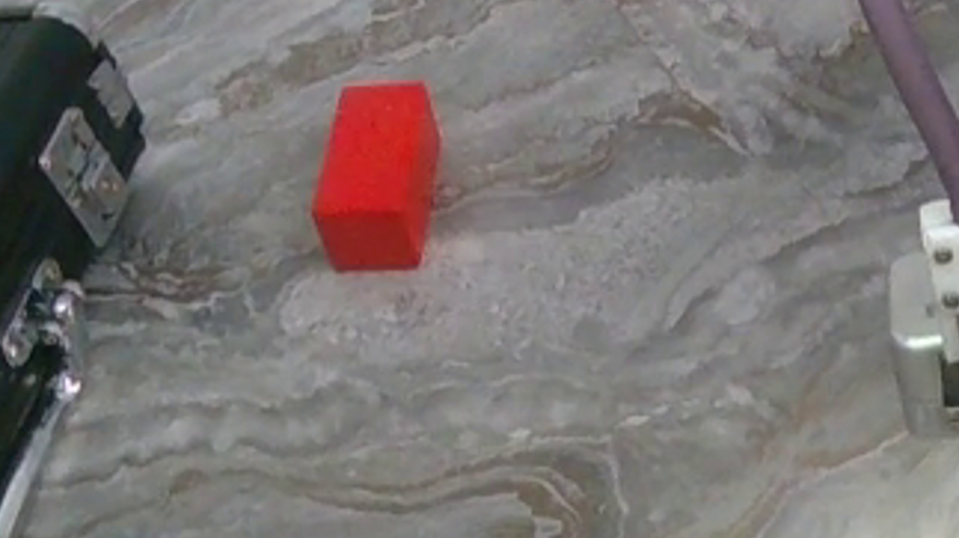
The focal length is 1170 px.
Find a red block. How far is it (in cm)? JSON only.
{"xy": [372, 206], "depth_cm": 36.4}
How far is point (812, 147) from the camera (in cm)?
40.8
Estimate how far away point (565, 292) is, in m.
0.374
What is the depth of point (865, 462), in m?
0.327
